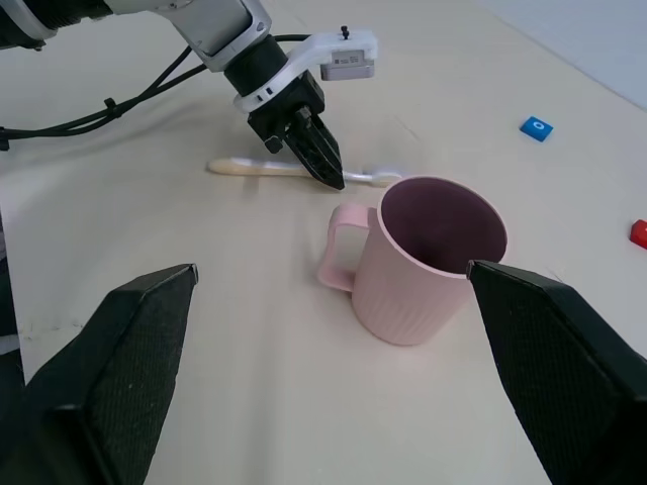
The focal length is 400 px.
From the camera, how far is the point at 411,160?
1.374ft

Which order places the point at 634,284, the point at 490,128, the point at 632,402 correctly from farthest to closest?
the point at 490,128 > the point at 634,284 > the point at 632,402

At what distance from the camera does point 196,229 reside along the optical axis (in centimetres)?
32.8

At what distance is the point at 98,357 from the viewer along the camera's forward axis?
6.0cm

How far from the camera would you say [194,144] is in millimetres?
393

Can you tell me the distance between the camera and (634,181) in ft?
1.469

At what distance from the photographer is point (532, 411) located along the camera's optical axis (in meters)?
0.075

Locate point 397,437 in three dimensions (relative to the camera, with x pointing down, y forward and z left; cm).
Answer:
(12.0, 24.4, -4.9)

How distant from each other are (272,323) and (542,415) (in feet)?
0.738

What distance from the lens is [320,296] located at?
301 mm

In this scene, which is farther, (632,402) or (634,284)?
(634,284)

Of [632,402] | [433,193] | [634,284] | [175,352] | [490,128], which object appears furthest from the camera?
[490,128]

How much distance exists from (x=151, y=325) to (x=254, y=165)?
0.314 meters

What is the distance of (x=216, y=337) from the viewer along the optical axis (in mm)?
271

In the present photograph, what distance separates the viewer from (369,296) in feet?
0.852

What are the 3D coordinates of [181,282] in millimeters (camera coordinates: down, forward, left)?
(9, 93, 32)

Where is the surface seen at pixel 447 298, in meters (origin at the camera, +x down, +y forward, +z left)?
(0.032, 0.223, -0.072)

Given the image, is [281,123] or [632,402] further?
[281,123]

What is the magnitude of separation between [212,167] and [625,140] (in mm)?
513

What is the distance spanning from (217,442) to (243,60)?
26.1cm

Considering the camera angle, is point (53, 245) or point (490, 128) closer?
point (53, 245)

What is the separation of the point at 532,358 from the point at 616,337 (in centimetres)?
1.5

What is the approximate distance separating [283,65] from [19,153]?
0.254 metres
